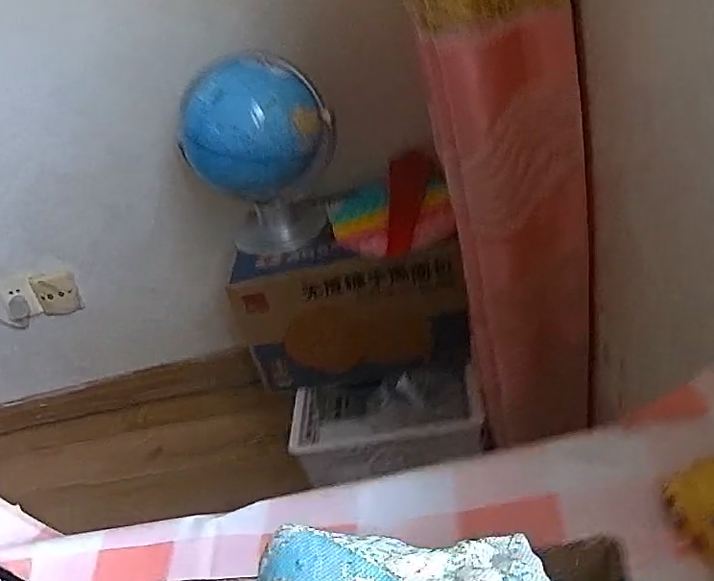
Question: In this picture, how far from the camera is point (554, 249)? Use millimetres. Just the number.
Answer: 762

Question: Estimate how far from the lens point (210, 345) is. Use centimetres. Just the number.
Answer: 133.9

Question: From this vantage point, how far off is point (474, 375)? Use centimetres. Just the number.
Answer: 103.9

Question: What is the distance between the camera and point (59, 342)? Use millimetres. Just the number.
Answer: 1333

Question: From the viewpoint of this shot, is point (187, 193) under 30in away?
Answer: No.

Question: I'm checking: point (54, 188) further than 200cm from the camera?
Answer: No.

